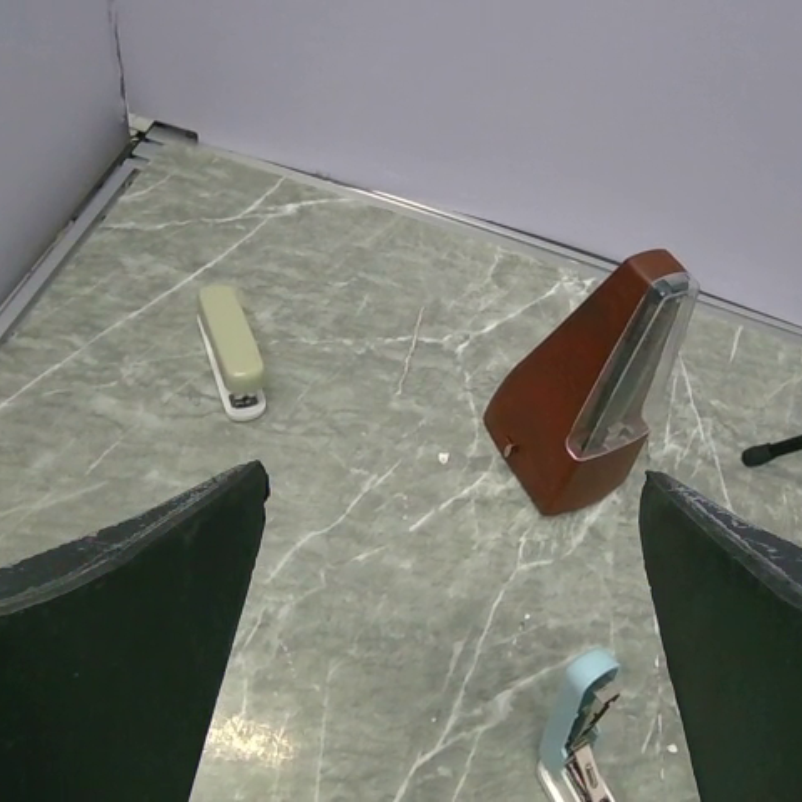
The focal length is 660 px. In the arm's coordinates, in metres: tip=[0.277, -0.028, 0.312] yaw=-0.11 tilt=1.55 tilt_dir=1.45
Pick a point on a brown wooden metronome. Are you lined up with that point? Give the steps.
Brown wooden metronome: at (563, 418)
Spot straight below the gripper: (305, 740)
Offset right in the picture ≈ 0.137 m
Offset up in the picture ≈ 0.201 m
Picture right, in the arm's axes = (cos(yaw), sin(yaw)) = (cos(-0.11), sin(-0.11)) = (0.994, -0.110)
Picture up, in the arm's axes = (-sin(yaw), cos(yaw)) = (0.110, 0.994)
Move = offset right · picture right + offset up · picture up = 0.137 · (0.994, -0.110) + 0.201 · (0.110, 0.994) = (0.158, 0.185) m
Target = tip + move = (0.277, -0.028) + (0.158, 0.185) = (0.435, 0.157) m
Length of the move = √(0.158² + 0.185²) = 0.243 m
Lined up (within 0.02 m)? 0.243 ≥ 0.02, so no
